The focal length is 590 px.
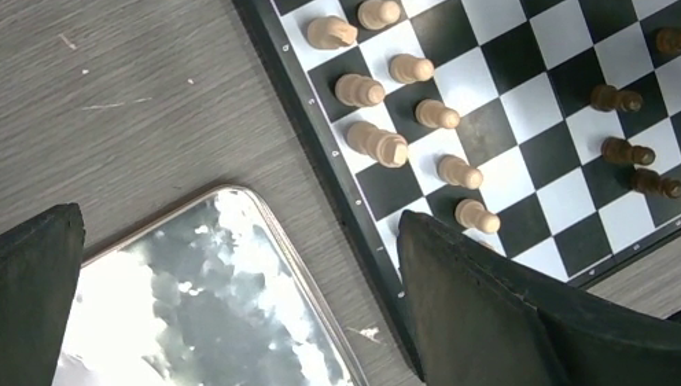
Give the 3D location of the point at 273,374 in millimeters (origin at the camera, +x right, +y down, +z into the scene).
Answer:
(-41, 109, 365)

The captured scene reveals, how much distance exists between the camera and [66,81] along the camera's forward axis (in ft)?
0.955

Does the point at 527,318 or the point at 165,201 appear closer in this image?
the point at 527,318

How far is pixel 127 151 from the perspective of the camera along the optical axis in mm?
310

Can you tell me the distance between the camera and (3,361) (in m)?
0.096

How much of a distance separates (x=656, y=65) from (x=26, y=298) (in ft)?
1.242

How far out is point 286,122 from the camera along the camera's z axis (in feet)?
1.093

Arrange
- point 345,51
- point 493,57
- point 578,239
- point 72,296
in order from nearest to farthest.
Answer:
point 72,296, point 345,51, point 493,57, point 578,239

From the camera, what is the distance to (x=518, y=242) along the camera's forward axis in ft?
1.240

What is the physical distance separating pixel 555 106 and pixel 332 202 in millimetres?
140

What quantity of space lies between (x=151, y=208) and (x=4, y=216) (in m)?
0.079

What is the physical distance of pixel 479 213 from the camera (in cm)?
34.8

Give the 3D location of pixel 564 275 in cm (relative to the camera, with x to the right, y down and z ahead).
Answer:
(13.5, 4.9, 39.4)

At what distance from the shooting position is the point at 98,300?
321 millimetres

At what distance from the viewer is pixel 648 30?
0.371m

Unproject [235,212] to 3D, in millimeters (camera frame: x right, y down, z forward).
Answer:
(-60, 11, 333)

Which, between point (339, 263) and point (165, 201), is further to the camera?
point (339, 263)

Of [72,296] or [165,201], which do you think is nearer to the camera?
[72,296]

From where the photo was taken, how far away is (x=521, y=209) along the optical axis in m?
0.373

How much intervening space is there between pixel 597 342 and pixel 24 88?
29.5 centimetres

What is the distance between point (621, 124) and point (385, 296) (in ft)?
0.573

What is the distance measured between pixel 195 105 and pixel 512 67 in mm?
180

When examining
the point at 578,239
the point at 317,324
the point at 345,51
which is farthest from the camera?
the point at 578,239
